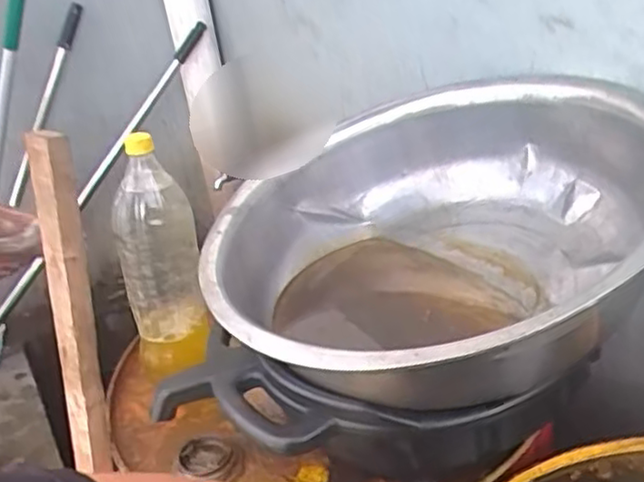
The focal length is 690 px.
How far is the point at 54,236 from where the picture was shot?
2.278 ft

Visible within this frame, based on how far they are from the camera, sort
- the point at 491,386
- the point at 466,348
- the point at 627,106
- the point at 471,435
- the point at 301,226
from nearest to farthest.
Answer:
the point at 466,348, the point at 491,386, the point at 471,435, the point at 627,106, the point at 301,226

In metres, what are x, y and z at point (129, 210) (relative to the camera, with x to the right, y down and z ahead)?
(-0.232, -0.037, 0.835)

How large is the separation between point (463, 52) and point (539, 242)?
37.5 centimetres

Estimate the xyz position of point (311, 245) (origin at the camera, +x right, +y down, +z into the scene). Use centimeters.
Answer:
(-1.4, 0.6, 91.3)

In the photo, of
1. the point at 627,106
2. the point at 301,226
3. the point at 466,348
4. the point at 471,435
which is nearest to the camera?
the point at 466,348

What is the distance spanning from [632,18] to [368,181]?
1.278ft

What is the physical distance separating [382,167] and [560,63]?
0.273 meters

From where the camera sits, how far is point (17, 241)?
1183 mm

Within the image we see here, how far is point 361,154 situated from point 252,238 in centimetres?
22.0

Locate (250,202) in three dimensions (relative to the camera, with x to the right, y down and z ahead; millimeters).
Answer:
(-92, -49, 882)

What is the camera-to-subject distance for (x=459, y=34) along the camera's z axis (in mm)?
1081

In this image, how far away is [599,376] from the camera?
3.079 ft

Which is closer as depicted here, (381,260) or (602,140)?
(602,140)

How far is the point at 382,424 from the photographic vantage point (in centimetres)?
63.5

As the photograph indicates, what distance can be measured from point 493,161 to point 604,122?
0.181 meters

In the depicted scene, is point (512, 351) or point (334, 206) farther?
point (334, 206)

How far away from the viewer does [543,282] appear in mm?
808

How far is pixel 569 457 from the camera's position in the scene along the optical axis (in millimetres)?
727

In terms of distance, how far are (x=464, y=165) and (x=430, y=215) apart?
0.283 ft

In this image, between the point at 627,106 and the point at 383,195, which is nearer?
the point at 627,106

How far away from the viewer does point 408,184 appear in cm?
98.5

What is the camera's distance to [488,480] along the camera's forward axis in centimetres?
69.6
